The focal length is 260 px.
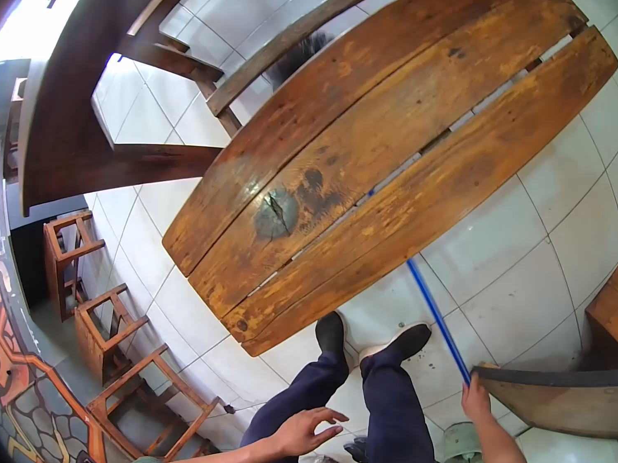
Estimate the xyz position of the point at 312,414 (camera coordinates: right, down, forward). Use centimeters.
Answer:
(-0.2, 33.4, 37.7)

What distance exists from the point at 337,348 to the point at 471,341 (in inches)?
19.69

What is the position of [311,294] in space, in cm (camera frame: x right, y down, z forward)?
(0.2, 9.7, 38.6)

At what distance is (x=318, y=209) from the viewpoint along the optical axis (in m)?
0.352

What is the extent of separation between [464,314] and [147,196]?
2758mm

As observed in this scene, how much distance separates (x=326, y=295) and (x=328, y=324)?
1.620 ft

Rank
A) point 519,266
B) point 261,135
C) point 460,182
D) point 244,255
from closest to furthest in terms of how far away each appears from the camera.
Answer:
1. point 460,182
2. point 261,135
3. point 244,255
4. point 519,266

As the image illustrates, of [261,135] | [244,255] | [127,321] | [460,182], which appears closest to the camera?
[460,182]

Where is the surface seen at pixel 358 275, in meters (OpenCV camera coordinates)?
(0.070, 0.063, 0.356)

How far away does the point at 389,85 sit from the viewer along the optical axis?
284mm

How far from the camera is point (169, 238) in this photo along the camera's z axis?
0.462m

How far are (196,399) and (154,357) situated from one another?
1.161ft

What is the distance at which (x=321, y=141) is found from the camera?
13.01 inches

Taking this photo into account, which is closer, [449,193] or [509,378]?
[449,193]

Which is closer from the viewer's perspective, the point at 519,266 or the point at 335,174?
the point at 335,174

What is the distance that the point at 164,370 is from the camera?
1.171 m

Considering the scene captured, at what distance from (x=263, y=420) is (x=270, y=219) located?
0.480 metres

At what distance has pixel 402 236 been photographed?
0.325 metres

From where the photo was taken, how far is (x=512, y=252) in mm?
615

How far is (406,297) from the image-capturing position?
775 millimetres

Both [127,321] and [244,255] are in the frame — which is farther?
[127,321]

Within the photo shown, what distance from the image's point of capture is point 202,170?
1.355 feet

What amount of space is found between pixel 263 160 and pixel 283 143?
0.131 ft
